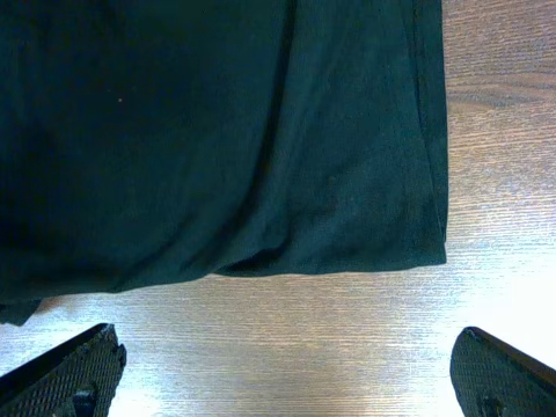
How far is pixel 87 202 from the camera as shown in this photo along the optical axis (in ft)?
1.185

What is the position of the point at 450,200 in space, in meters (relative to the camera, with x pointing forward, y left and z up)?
(0.287, -0.133, 0.006)

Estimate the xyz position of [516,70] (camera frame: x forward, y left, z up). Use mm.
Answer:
(268, -174, 101)

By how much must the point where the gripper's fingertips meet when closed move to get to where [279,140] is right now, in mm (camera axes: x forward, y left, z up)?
(207, 0, 89)

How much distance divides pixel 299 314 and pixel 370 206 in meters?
0.111

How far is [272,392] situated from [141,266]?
16.5 centimetres

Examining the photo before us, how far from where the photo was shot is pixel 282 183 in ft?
1.020

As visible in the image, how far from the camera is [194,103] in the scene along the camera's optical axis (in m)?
0.322

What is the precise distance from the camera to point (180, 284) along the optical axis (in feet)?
1.154

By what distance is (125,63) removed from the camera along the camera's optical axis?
13.19 inches

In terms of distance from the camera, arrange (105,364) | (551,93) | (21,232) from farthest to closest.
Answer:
(21,232)
(551,93)
(105,364)

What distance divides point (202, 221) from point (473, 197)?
223 millimetres

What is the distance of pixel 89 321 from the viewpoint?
38.1cm

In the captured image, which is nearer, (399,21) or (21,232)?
(399,21)

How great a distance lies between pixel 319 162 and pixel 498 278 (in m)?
0.165

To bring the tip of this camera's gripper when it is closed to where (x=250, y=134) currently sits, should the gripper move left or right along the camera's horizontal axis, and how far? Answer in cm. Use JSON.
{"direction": "left", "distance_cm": 2.4}

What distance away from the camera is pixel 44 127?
14.36 inches

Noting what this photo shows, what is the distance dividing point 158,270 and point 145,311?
0.047 m

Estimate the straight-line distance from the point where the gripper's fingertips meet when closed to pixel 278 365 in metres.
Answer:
0.261

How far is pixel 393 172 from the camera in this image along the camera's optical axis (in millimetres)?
293

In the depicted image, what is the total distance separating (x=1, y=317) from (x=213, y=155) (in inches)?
10.89

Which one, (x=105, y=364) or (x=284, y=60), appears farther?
(x=284, y=60)

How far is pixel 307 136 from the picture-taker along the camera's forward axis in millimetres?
299

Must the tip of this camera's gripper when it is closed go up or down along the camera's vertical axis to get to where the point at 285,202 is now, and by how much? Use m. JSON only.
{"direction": "up", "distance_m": 0.040}

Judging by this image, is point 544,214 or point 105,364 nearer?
point 105,364

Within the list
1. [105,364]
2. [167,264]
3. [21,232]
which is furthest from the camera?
[21,232]

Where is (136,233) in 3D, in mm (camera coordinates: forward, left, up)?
(351, 131, -23)
